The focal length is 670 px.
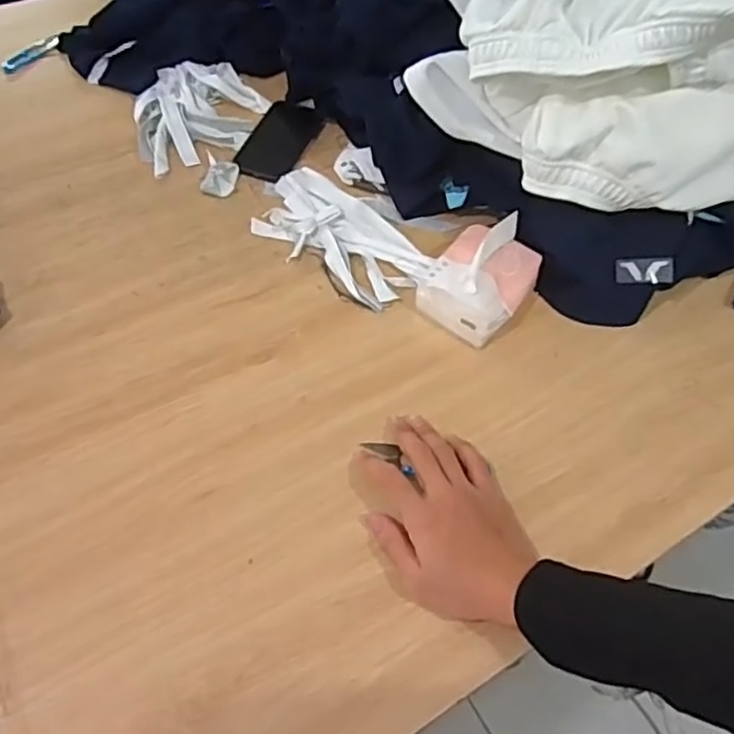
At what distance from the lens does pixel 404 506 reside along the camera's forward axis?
23.14 inches

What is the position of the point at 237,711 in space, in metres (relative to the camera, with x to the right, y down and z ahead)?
(-0.099, 0.257, 0.517)

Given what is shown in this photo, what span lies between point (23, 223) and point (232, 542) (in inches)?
19.11

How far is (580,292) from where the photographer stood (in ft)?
2.51

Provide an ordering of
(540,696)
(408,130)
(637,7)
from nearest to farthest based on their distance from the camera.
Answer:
(637,7), (408,130), (540,696)

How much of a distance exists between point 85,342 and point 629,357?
57.7cm

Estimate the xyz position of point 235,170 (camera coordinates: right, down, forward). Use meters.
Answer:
(-0.172, -0.258, 0.844)

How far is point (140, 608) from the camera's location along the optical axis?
54.5cm

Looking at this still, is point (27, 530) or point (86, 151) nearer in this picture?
point (27, 530)

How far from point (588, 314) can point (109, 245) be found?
565 millimetres

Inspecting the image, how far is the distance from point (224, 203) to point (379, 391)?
0.33 metres

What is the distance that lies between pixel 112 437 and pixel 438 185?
482 millimetres

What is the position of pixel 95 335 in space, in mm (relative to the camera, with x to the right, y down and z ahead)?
(-289, -34, 689)

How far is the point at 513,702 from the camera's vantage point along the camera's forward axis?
51.26 inches

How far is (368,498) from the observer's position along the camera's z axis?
2.017 ft

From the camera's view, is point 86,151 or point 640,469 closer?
point 640,469

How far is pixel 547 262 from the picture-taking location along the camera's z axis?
75.9cm

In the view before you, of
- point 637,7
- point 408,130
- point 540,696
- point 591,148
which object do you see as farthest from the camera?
point 540,696

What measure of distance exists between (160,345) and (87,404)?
0.10 metres

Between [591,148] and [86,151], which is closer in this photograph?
[591,148]

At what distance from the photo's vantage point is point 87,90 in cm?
93.2

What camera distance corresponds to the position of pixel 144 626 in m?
0.54

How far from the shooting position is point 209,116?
888mm
